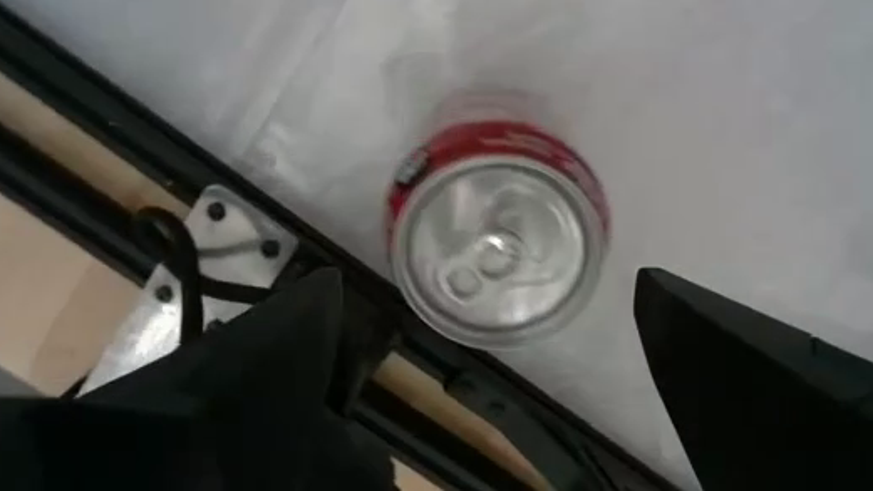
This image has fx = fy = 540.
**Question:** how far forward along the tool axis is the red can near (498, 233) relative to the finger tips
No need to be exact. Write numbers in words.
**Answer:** nine centimetres

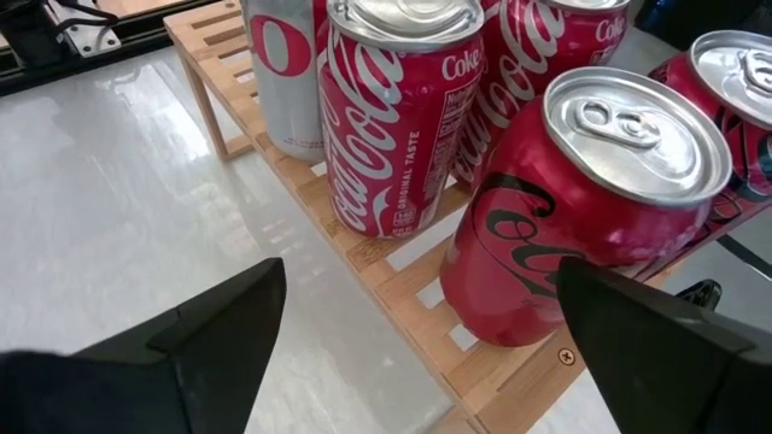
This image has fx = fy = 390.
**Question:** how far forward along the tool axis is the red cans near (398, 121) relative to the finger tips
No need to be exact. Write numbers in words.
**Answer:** five centimetres

